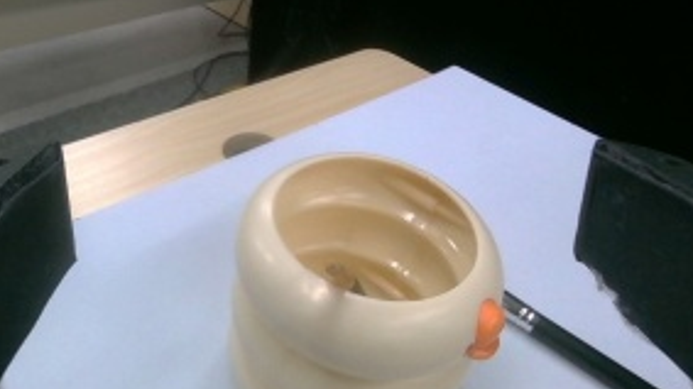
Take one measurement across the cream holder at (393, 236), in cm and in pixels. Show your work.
Real size ≈ 9.3 cm
Opposite edges: (236, 286), (500, 286)
Size in pixels = 500 − 236 = 264 px
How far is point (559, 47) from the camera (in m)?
0.970
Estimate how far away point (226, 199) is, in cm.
34.9
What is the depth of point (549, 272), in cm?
32.2
